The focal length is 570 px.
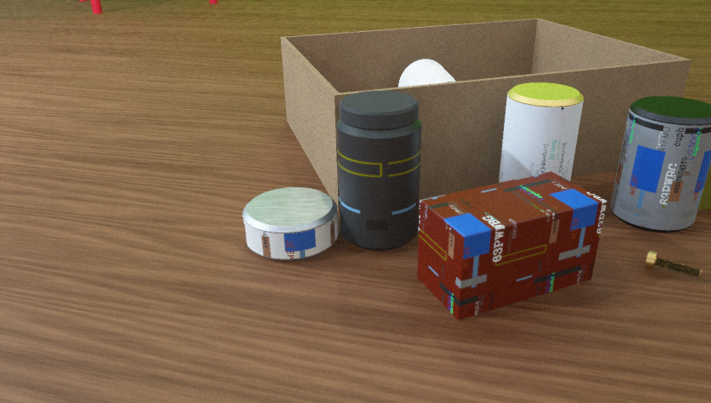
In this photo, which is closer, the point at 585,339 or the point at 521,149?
the point at 585,339

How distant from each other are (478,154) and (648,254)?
0.19 metres

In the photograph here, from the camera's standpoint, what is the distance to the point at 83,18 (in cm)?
175.9

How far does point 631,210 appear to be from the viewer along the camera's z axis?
1.744 ft

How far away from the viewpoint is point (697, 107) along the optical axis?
50.7cm

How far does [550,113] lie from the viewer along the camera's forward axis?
0.49m

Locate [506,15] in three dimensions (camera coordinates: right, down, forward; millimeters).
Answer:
(435, -534, 1647)

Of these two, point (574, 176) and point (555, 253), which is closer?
point (555, 253)

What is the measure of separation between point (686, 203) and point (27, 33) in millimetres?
1628

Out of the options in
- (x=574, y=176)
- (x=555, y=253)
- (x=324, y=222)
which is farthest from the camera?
(x=574, y=176)

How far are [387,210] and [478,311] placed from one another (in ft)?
0.38

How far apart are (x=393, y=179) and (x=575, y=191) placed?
14.3cm

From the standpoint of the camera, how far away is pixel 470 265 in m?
0.40

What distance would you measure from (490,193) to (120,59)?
1038 mm

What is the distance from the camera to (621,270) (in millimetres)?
475

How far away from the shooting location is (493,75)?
894 mm

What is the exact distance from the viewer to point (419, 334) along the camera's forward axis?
16.06 inches

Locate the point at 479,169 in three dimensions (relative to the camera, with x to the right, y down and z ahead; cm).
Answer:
(13.1, -3.4, 60.6)

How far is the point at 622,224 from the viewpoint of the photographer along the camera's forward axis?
1.786 ft

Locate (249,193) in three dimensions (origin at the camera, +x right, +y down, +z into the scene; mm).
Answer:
(-115, -9, 621)

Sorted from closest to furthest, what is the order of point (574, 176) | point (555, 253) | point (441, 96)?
1. point (555, 253)
2. point (441, 96)
3. point (574, 176)

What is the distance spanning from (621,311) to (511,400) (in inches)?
5.22
